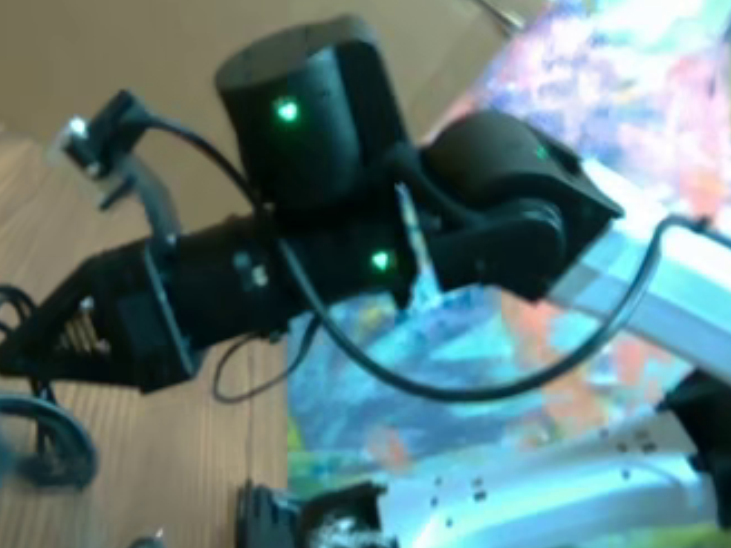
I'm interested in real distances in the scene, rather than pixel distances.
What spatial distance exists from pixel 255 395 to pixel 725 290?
20.65 inches

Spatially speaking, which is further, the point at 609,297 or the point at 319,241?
the point at 609,297

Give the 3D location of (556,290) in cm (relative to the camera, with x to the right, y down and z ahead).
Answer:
(8.7, 0.8, 35.7)

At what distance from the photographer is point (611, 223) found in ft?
1.14

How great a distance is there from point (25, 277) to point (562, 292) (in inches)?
21.15

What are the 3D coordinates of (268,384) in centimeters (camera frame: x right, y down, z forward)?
(-11.2, 12.6, 81.7)

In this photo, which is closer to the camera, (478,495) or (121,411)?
(478,495)

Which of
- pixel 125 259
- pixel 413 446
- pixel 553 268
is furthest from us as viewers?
pixel 413 446

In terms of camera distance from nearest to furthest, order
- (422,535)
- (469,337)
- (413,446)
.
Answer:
(422,535) < (469,337) < (413,446)

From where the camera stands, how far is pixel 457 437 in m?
1.23

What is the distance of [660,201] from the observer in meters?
1.01

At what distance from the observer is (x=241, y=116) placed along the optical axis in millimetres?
300

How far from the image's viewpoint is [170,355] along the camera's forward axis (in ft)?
1.06

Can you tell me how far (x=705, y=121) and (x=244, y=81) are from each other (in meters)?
0.82

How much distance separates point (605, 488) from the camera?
0.45m

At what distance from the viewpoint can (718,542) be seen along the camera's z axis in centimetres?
131.4

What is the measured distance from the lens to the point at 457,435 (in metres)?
1.23

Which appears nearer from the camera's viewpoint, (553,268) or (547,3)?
(553,268)

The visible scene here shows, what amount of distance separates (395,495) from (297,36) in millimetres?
311

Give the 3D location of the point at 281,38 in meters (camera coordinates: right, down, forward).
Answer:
(-0.038, -0.103, 0.322)

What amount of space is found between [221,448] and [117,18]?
1.644 feet

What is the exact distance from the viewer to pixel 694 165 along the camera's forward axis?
39.03 inches

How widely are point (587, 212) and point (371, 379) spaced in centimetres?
84.6
